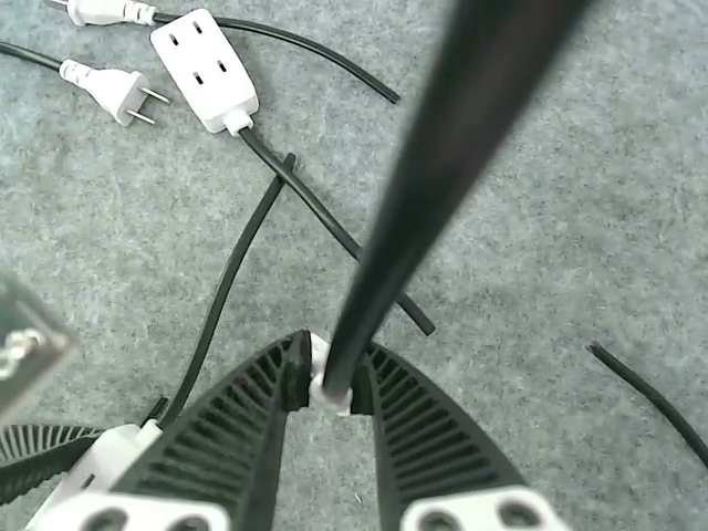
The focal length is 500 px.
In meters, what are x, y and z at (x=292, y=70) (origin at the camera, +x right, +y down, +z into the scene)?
(-0.036, -0.097, 0.247)

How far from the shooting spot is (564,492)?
0.208 m

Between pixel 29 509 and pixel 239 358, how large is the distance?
10.2 cm

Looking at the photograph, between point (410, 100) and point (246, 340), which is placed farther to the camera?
point (410, 100)

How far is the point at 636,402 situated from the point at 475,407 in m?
0.070

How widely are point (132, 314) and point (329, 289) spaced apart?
8.7 centimetres

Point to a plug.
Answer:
(334, 396)

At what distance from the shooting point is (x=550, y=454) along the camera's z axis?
0.211 m

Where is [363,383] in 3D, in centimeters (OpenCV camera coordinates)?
(0.0, 2.8, 11.7)

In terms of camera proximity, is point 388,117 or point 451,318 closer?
point 451,318

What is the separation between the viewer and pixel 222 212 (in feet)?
0.755

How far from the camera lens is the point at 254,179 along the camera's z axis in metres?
0.234

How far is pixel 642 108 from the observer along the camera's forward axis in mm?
247

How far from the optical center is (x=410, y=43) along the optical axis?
0.825ft

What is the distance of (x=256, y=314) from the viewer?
22.0 cm

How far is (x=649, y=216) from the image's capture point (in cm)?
23.5

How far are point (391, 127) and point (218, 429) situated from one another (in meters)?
0.183
